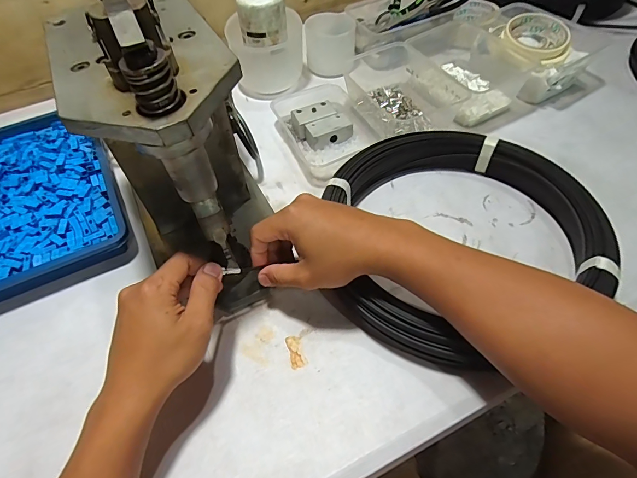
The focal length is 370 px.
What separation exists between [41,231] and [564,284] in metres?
0.558

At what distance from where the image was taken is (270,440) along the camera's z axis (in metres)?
0.320

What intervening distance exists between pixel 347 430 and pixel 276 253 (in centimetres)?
17.5

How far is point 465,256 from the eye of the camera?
30.2 cm

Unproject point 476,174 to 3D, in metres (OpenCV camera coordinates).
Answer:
(0.209, -0.086, 0.506)

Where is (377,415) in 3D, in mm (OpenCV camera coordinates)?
(50, 154, 328)

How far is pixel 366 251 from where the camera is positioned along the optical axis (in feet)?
1.022

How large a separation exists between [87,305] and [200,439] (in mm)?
209

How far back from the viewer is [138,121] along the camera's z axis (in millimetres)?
245

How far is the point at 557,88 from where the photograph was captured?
1.880 feet

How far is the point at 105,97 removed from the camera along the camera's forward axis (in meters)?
0.262

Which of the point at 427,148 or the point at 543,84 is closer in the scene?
the point at 427,148

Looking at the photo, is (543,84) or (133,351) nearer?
(133,351)

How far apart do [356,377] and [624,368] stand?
197 mm

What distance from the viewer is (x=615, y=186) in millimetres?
475

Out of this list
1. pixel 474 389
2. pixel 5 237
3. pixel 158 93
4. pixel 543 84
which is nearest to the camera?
pixel 158 93

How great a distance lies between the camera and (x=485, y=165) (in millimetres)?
488

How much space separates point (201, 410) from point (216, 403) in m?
0.014

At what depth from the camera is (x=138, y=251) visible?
1.502ft

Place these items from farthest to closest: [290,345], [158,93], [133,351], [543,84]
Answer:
[543,84]
[290,345]
[133,351]
[158,93]

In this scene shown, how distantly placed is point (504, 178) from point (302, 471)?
405 mm

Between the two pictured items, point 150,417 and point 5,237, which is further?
point 5,237

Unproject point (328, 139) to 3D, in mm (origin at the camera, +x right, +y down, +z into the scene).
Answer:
(13, -144, 542)
